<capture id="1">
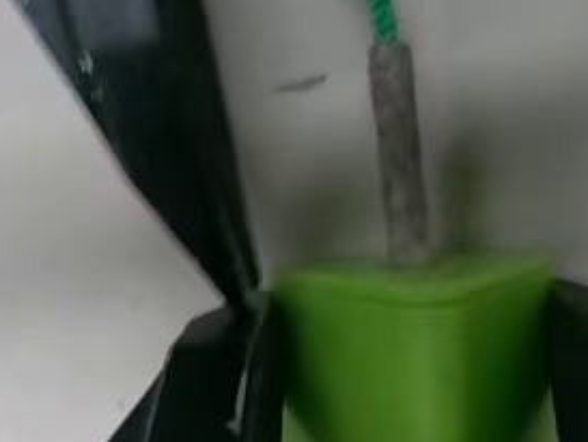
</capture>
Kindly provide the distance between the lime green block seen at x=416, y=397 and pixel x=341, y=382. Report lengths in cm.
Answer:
1 cm.
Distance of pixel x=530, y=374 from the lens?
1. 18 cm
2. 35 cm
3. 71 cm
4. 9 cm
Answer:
4
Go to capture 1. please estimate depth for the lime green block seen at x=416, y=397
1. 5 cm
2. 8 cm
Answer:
2
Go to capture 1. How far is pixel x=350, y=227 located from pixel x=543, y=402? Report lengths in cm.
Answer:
3 cm.
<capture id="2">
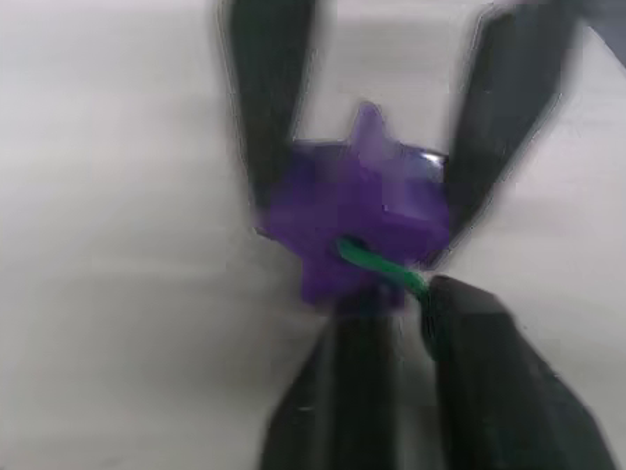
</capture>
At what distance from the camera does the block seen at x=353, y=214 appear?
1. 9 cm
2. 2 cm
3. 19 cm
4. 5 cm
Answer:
1
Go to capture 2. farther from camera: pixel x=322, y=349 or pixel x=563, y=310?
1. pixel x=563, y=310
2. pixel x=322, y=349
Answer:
1
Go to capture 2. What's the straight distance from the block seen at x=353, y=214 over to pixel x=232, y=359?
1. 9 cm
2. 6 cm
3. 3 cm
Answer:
3
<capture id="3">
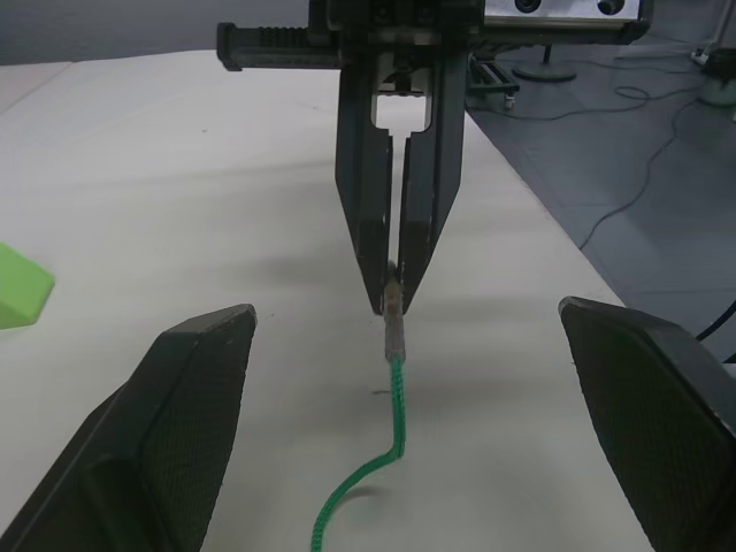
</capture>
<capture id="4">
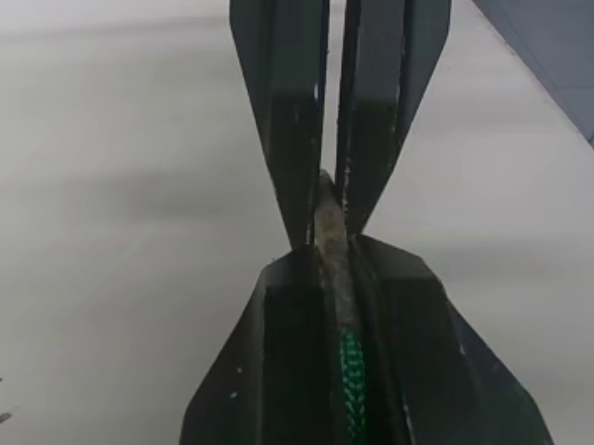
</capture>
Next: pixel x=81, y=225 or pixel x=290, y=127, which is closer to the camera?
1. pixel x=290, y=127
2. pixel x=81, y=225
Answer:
1
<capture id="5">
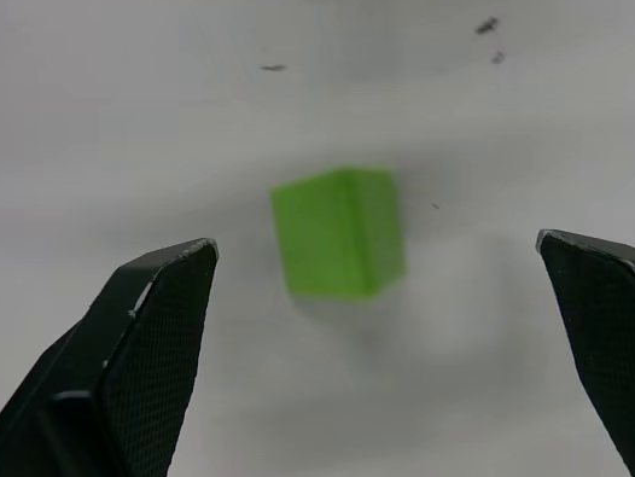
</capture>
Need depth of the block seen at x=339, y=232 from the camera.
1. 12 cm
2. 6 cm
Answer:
1
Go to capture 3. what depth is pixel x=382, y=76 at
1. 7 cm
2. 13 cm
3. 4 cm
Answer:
2
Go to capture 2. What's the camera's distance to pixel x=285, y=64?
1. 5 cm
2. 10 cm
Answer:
2
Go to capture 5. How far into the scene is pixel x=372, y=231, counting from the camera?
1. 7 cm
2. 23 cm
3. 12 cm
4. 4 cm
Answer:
3
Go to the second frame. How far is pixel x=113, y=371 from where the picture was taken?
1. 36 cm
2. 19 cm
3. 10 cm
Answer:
3
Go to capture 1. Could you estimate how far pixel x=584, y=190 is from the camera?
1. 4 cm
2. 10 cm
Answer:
2
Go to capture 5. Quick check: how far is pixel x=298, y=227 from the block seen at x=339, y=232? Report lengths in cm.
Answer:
1 cm.
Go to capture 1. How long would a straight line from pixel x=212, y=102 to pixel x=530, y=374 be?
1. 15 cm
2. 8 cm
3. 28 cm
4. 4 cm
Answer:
4
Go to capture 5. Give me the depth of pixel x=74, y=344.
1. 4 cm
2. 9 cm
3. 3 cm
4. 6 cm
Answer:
4
